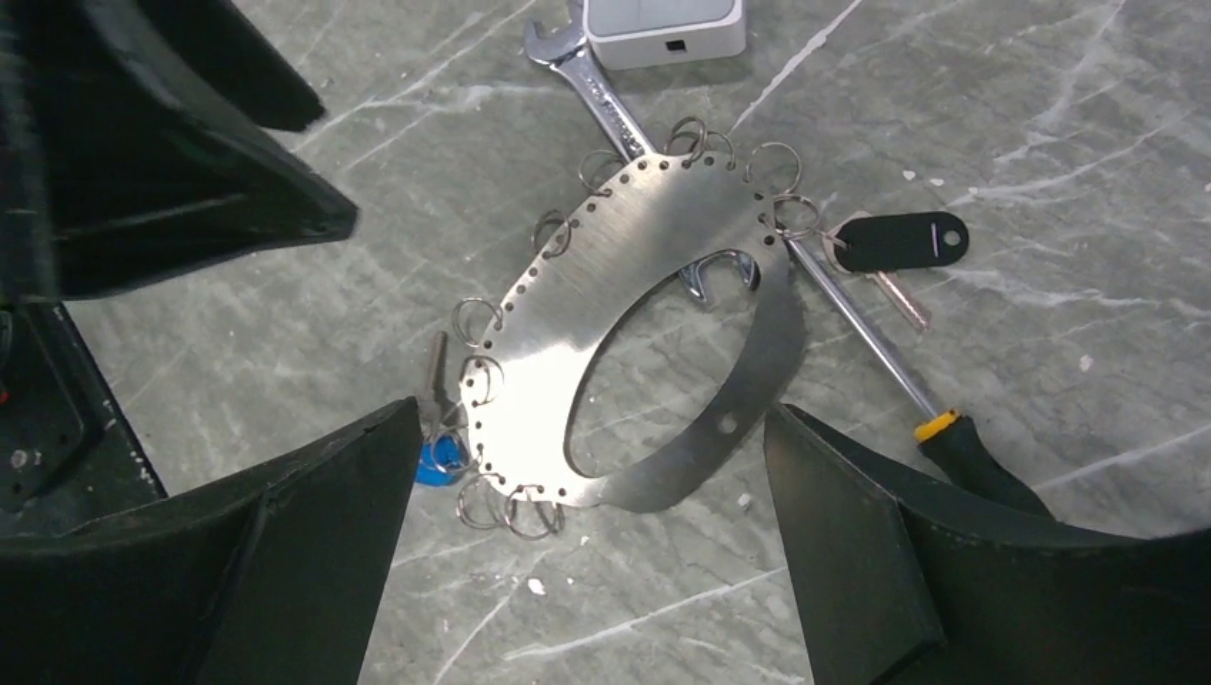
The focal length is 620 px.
From the camera's view, which side of the black key fob @ [906, 241] should you push, left or right, to slide it away from the wrench @ [557, 49]? -> left
Horizontally speaking, is the wrench @ [557, 49] between the small silver key @ [910, 307] and the right edge of the image? -> no
If something struck the black key fob @ [906, 241] on its right as seen in the photo, would the black key fob @ [906, 241] move toward the edge or the middle of the frame? -> the middle
If the small silver key @ [910, 307] were shoved to the left across the picture, would it head toward the edge or the middle? -> the middle
